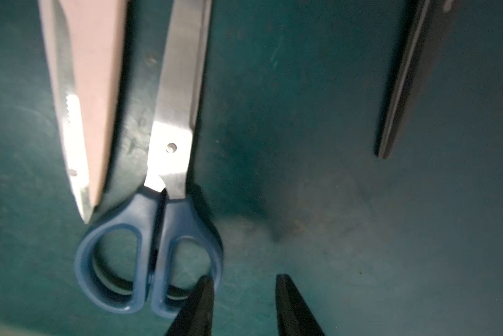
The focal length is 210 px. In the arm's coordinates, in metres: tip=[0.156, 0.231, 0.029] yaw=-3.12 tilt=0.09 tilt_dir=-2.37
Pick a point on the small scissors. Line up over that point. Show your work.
Small scissors: at (138, 216)
Spot straight below the gripper: (232, 255)
Offset right in the image ≈ -0.042 m
Offset up in the image ≈ 0.032 m
Image right, in the arm's axes = (cos(yaw), sin(yaw)) = (cos(-3.12), sin(-3.12)) = (-1.000, -0.022)
Image up, in the arm's axes = (-sin(yaw), cos(yaw)) = (0.022, -1.000)
Move = offset right × image right + offset up × image up = -0.042 × (-1.000, -0.022) + 0.032 × (0.022, -1.000) = (0.043, -0.031) m
New position = tip + move = (0.156, 0.231) + (0.043, -0.031) = (0.199, 0.200) m
Distance to move = √(0.043² + (-0.031)²) = 0.053 m
Lined up to begin with (within 0.02 m)? 0.053 ≥ 0.02, so no
